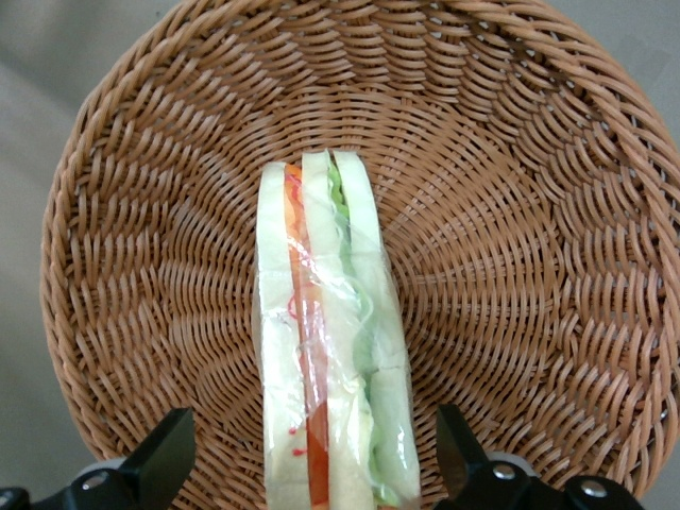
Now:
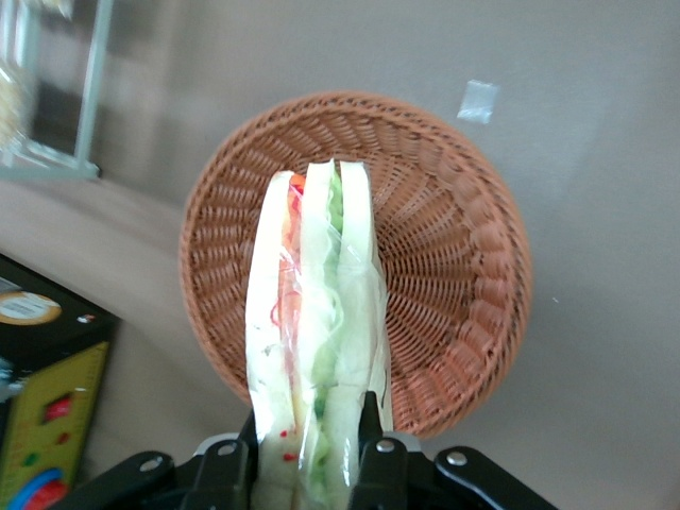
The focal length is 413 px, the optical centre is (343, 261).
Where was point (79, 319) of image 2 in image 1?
out of view
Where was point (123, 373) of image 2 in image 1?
out of view
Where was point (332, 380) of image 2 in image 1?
moved
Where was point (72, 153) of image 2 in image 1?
out of view
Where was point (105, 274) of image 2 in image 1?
out of view
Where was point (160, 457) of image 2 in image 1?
on the gripper
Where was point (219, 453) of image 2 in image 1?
on the gripper
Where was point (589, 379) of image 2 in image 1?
out of view
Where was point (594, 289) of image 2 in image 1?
out of view
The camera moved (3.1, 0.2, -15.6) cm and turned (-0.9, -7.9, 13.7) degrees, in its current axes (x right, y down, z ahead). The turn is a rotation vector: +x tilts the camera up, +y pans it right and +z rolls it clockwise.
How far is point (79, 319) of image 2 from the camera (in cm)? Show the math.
Same point in image 1: out of view, so can't triangulate
Depth ≈ 44.2 cm
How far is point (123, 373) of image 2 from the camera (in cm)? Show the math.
Same point in image 1: out of view, so can't triangulate
Depth ≈ 49.0 cm
